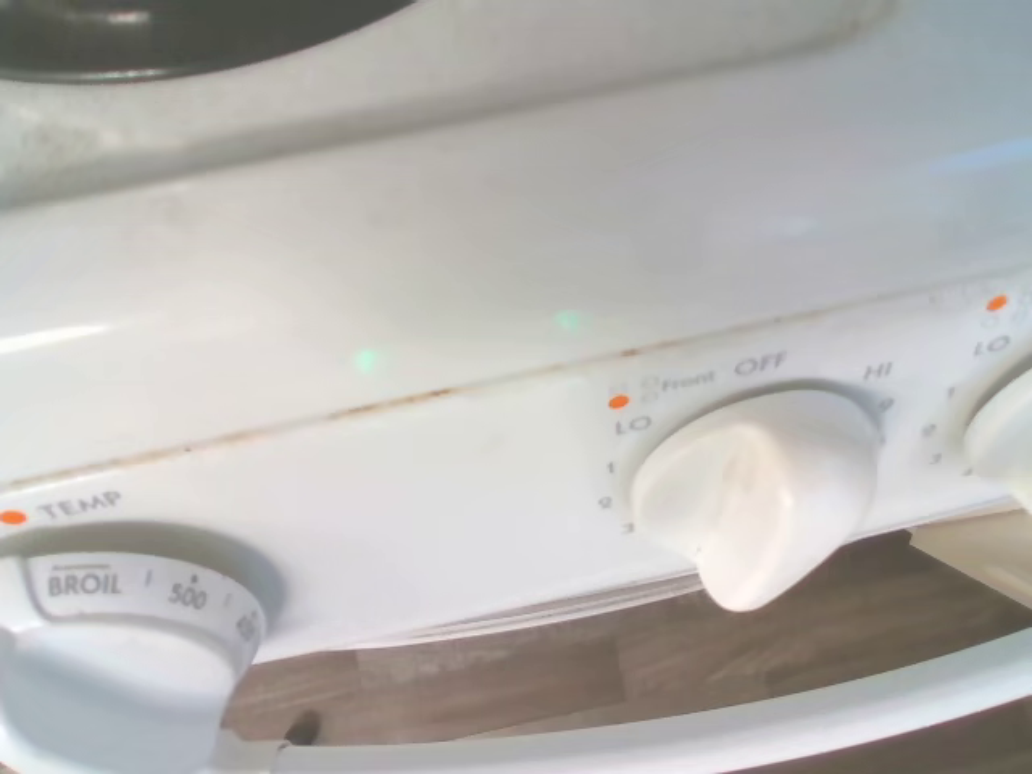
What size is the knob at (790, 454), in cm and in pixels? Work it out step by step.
Real span ≈ 4.7 cm
Opposite edges: (689, 557), (847, 398)
Span in the image = √((847 - 689)² + (557 - 398)²) = 224 px
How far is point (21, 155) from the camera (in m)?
0.153
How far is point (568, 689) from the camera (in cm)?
104.5
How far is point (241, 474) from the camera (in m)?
0.167
